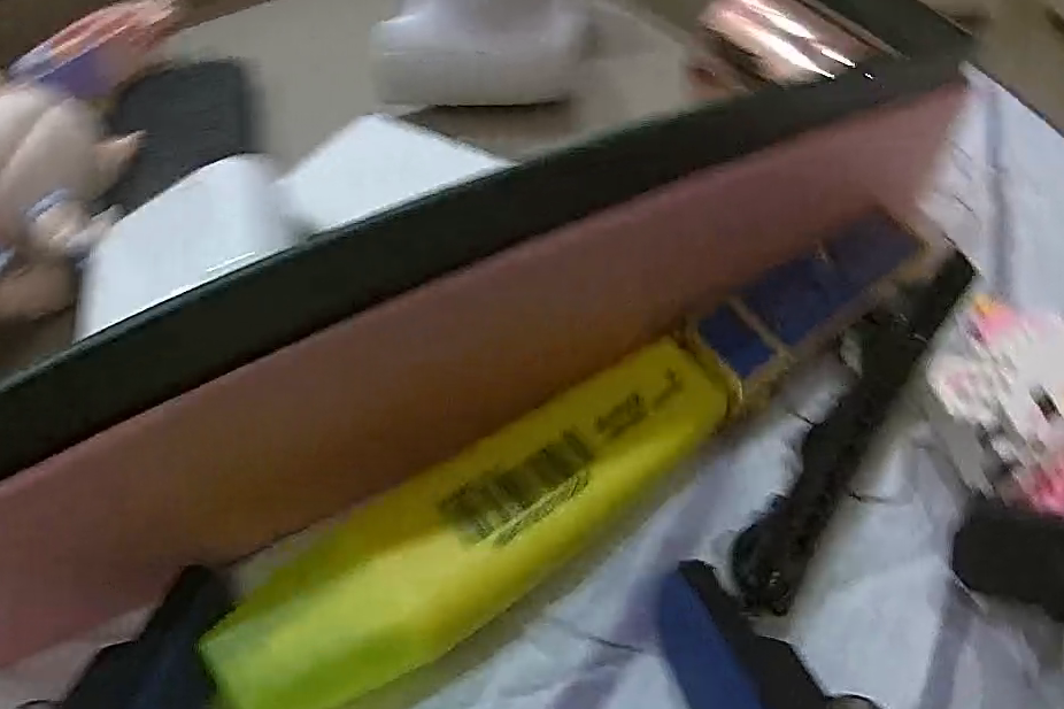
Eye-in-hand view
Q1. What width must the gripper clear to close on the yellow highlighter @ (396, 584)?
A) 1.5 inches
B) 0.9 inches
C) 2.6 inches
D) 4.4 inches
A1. B

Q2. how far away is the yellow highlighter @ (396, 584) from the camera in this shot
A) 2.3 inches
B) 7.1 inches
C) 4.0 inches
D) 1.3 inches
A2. C

